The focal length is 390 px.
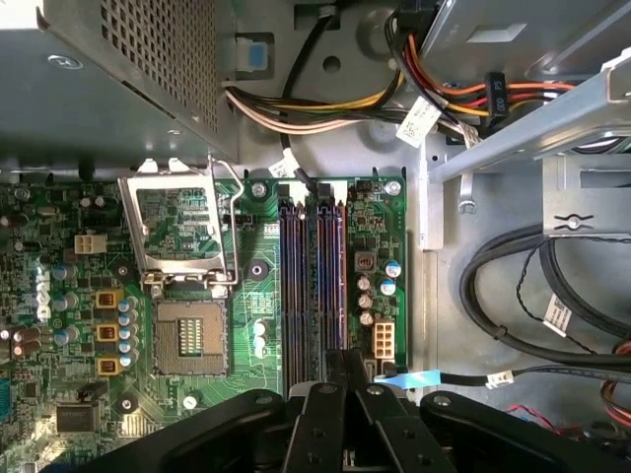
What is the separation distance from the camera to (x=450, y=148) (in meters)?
0.212

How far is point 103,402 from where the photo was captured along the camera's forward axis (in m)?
0.216

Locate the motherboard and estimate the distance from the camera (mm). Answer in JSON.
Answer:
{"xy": [59, 326], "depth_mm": 215}

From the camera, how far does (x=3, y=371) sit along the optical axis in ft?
0.708

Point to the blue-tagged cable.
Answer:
(434,377)

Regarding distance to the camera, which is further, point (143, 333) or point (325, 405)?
point (143, 333)

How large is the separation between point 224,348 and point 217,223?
0.070 m

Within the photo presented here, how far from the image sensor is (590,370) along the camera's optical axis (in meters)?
0.188

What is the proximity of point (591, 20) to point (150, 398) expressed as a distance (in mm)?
266

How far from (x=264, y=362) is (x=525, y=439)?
0.489ft

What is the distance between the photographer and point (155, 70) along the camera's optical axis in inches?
4.50

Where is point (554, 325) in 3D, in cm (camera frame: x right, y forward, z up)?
(12.9, 20.8, -4.6)

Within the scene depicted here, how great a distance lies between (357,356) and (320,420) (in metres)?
0.056

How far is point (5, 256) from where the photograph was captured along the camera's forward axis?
0.214m

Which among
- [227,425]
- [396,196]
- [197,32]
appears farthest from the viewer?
[396,196]

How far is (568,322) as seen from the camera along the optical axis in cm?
21.5

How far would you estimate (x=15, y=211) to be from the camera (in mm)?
213

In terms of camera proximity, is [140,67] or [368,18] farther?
[368,18]

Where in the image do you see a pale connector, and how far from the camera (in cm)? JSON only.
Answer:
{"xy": [383, 340], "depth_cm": 20.0}

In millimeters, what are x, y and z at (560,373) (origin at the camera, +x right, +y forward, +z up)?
(138, 218, -75)
